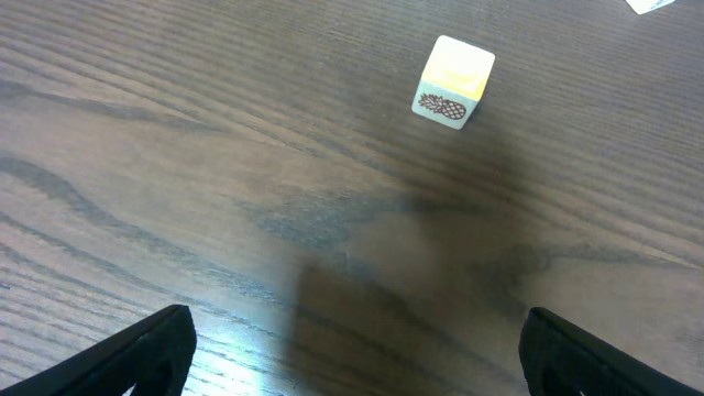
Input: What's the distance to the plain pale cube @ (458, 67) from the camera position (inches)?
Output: ~6.7 inches
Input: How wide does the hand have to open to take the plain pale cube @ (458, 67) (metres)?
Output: ~0.030 metres
